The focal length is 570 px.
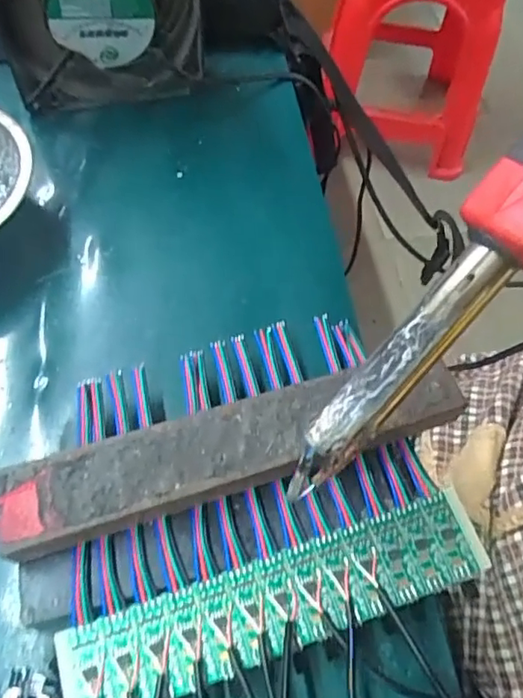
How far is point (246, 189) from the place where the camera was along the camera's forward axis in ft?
1.14

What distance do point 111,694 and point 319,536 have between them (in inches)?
3.62

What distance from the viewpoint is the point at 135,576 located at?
224 mm

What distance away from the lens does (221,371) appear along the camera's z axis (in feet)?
0.88

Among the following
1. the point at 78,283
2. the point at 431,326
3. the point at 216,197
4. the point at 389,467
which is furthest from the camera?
the point at 216,197

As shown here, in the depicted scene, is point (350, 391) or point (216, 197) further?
point (216, 197)

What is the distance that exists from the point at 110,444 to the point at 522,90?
161.7cm

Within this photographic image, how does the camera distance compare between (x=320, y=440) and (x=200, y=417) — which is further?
(x=200, y=417)

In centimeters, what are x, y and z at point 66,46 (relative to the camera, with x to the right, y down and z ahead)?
(-11.5, -17.9, 32.7)

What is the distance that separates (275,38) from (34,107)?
180 millimetres

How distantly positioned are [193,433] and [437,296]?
0.11m

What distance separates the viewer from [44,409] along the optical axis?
26.9cm

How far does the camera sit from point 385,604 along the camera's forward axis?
22.5cm

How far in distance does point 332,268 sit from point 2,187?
0.636ft

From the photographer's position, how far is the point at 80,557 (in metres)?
0.23

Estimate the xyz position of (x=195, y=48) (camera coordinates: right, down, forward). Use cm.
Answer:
(-4.2, -19.2, 35.4)

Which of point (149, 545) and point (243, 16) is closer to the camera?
point (149, 545)

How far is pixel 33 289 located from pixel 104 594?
15.8 centimetres

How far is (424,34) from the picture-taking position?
1.40 m

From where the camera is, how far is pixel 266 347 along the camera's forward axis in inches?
10.75

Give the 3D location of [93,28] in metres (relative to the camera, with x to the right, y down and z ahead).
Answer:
(-0.098, -0.187, 0.321)

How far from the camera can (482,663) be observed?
0.30 m

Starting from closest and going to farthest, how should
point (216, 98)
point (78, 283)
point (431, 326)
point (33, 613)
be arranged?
point (431, 326) → point (33, 613) → point (78, 283) → point (216, 98)
